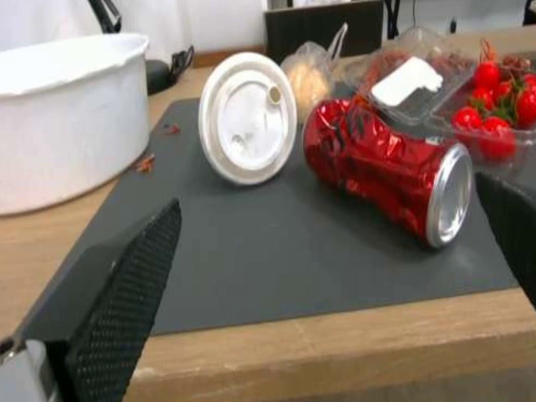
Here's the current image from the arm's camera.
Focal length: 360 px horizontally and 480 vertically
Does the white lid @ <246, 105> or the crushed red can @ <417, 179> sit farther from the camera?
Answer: white lid
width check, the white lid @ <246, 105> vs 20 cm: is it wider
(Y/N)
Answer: N.
